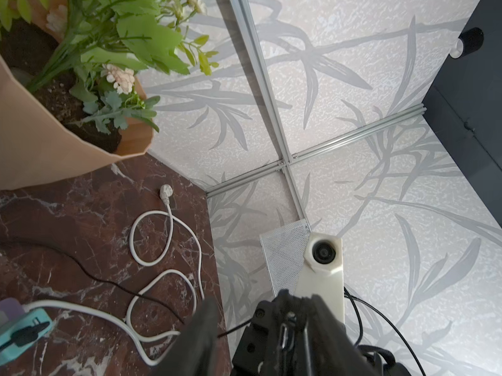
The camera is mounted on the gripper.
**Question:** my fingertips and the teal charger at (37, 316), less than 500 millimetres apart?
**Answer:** Yes.

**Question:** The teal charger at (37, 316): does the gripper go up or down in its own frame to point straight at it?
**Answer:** Down.

